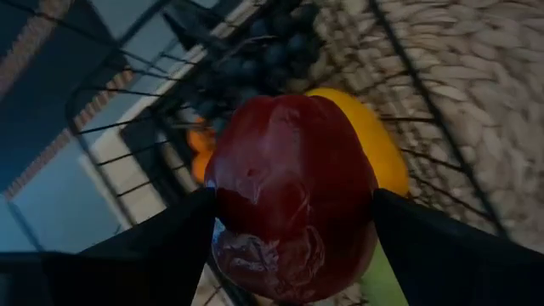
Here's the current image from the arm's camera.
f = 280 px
Relative to the gripper, how far over to the left or right is the dark red apple at x=290, y=174? Use cm. left: 0.5 cm
Which direction, left or right, aligns the end effector with the fruit at x=380, y=149? right
What's the camera's distance to the fruit at x=380, y=149? Use cm. about 21.3 cm
on the wrist cam picture how far up or down is the dark red apple at x=290, y=174 from where the fingers aim
Use cm. up: 2.0 cm
